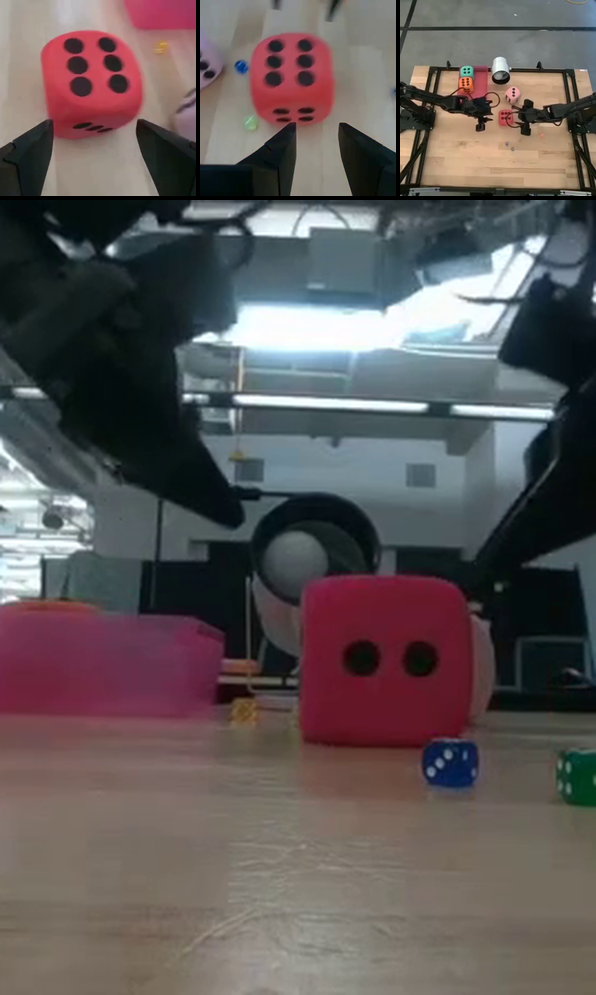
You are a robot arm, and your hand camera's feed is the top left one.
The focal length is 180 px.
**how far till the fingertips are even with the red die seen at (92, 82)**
0.035 meters from the fingertips.

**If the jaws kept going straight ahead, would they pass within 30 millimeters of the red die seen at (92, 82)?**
Yes.

